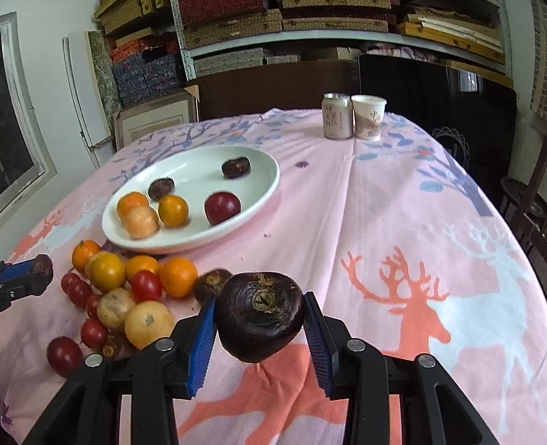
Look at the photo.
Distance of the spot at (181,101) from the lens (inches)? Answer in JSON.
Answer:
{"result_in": 47}
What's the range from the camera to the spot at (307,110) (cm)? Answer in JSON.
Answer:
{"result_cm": 67}
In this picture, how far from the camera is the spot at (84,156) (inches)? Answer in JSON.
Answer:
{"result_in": 46}
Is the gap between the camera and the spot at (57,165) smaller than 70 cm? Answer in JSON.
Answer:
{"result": false}
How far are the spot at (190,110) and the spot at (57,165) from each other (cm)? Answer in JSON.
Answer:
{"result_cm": 87}
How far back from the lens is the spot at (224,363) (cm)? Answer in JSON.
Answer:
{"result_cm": 15}
